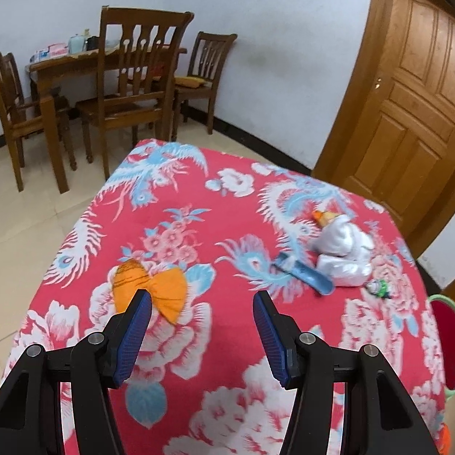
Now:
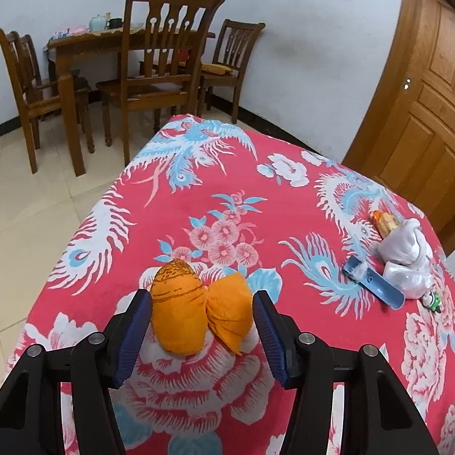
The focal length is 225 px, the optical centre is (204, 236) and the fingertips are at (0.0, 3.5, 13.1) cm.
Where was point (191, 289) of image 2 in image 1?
[138, 277]
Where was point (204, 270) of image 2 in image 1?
[154, 267]
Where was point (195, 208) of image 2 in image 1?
[150, 221]
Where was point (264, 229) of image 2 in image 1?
[204, 234]
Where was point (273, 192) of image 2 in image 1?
[218, 203]
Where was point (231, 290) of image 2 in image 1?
[168, 279]
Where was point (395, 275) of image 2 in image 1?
[326, 265]
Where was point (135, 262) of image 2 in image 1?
[104, 263]
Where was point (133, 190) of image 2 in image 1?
[104, 210]
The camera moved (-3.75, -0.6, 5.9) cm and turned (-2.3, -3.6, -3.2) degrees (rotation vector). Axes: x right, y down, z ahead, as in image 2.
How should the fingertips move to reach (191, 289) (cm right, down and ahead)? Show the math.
Same point in image 1: (138, 277)
Lens distortion: too large to triangulate
Depth ≈ 12.4 cm
Right of the camera = (x - centre x) × depth / focal length = (191 - 204) × 12.4 / 225 = -0.7 cm
Down from the camera = (y - centre y) × depth / focal length = (289 - 236) × 12.4 / 225 = 2.9 cm
From the fingertips = (right, down, depth) - fingertips = (-0.7, 2.9, 12.4) - (0.0, 3.5, 13.1) = (-0.7, -0.6, -0.7) cm
Between the fingers? yes
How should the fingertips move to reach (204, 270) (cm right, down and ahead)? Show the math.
Same point in image 1: (154, 267)
Lens distortion: small
With the camera's turn undone = (154, 267) rotated by (2.3, 3.6, 3.2) degrees = (167, 255)
Parallax in x = 167 - 204 = -37 px
Pixels from centre = 167 - 204 = -37 px
Depth = (focal length × move right - pixels from centre × move ahead) / parallax = (225 × (-3.75) - (-37) × 5.9) / (-37) = (-843.75 - (-218.3)) / (-37) = -625.45 / (-37) = 16.9 cm
Right of the camera = (x - centre x) × depth / focal length = (204 - 204) × 16.9 / 225 = 0.0 cm
Down from the camera = (y - centre y) × depth / focal length = (270 - 236) × 16.9 / 225 = 2.6 cm
From the fingertips = (right, down, depth) - fingertips = (0.0, 2.6, 16.9) - (0.0, 3.5, 13.1) = (0.0, -0.9, 3.8) cm
Between the fingers? no
